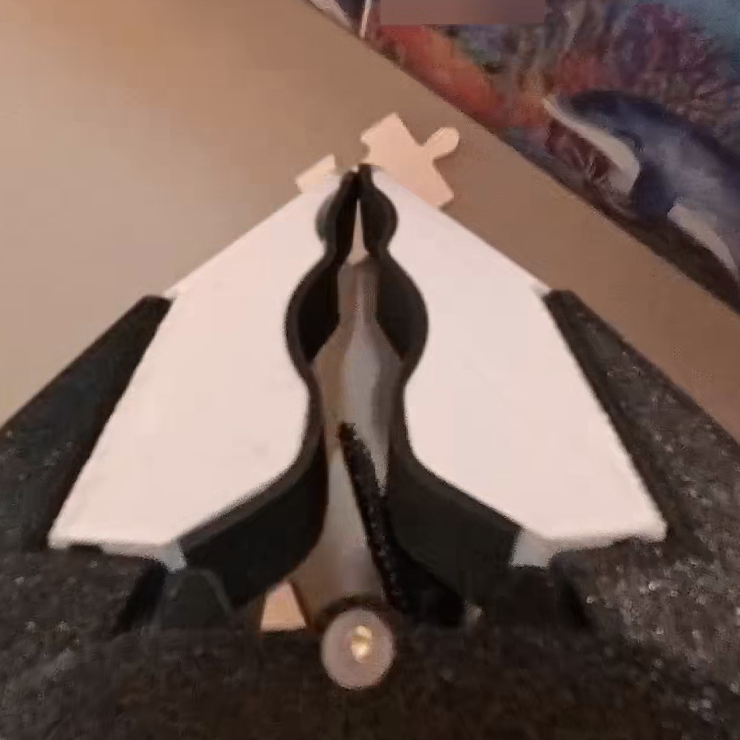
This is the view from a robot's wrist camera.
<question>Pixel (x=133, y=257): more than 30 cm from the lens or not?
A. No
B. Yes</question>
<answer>A</answer>
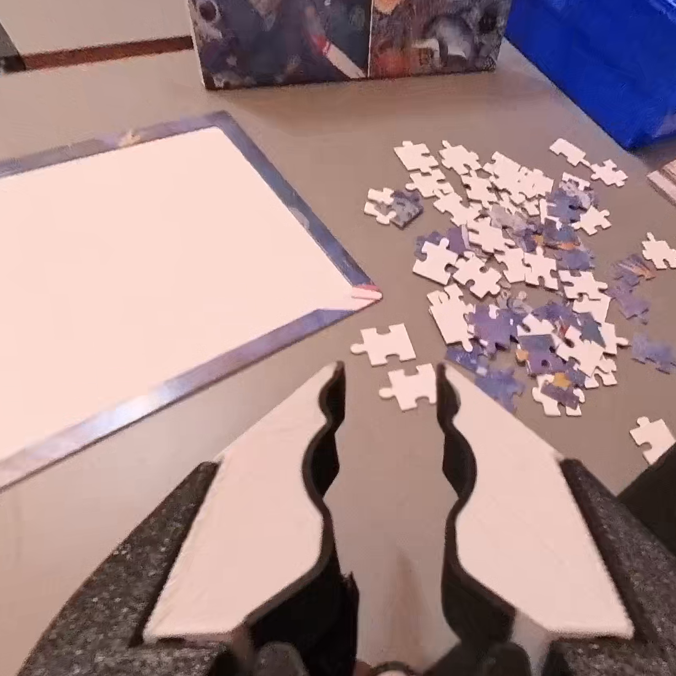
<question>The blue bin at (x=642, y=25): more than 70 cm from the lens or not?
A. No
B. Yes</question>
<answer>A</answer>
